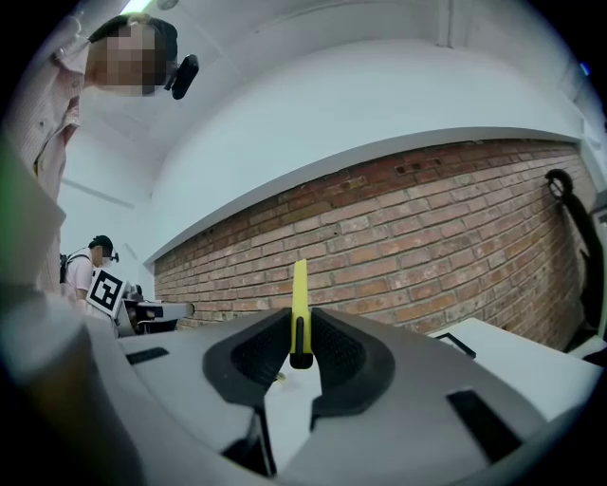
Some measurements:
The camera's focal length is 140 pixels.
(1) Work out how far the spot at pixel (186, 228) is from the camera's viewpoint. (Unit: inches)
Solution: ~27.7 inches
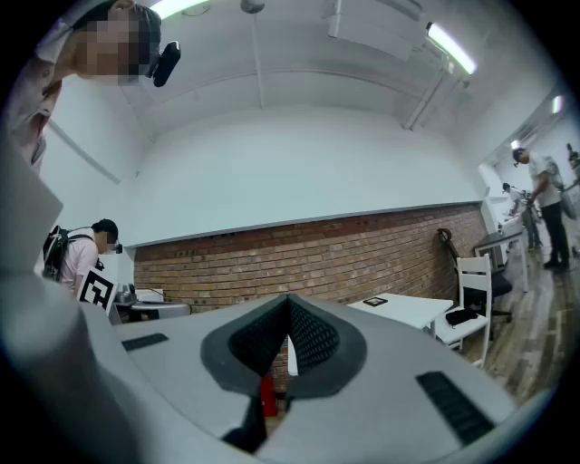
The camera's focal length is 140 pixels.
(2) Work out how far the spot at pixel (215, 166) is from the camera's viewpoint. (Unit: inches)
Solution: ~42.7 inches
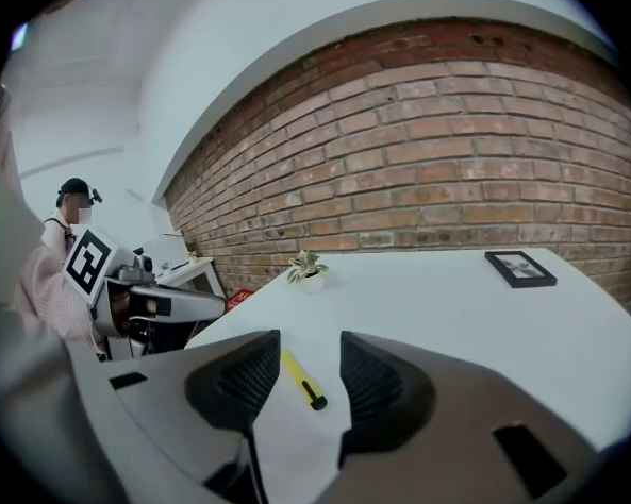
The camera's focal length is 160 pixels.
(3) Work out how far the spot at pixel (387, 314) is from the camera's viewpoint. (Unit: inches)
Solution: ~9.0 inches
